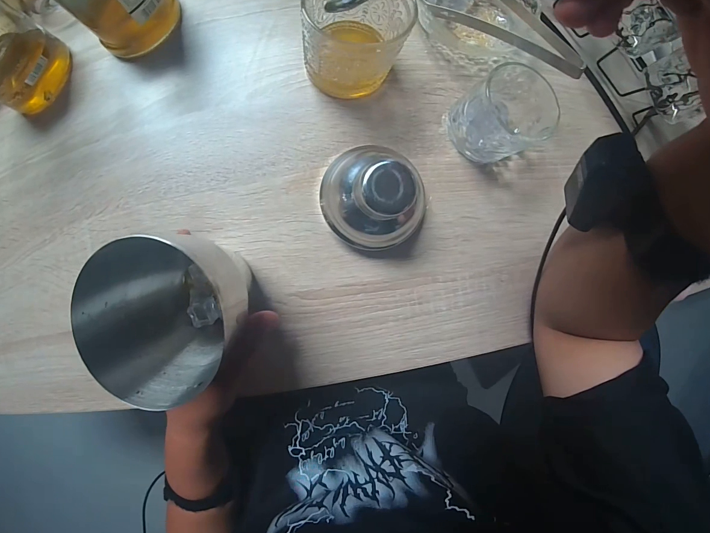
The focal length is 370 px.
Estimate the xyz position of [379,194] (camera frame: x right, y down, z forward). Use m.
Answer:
(0.016, -0.046, 0.234)

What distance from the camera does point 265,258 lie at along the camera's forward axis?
1.007 feet

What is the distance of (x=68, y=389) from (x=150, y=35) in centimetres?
36.3

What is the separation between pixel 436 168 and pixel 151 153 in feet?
0.844

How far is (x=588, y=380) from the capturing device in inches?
8.80

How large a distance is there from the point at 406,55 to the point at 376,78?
0.063m

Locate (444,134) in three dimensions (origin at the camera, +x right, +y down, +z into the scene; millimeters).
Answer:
(82, -122, 318)

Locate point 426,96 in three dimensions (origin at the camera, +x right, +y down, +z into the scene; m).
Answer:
(0.066, -0.158, 0.313)

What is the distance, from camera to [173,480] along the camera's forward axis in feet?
0.897

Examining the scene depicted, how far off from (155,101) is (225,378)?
25.6cm

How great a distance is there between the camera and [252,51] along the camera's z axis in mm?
291

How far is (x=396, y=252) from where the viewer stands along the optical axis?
12.56 inches

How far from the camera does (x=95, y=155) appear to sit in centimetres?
27.6

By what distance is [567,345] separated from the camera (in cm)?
25.9

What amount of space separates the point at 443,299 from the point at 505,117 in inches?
7.18

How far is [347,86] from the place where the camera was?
278 mm

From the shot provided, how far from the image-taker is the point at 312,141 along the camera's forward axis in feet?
0.999
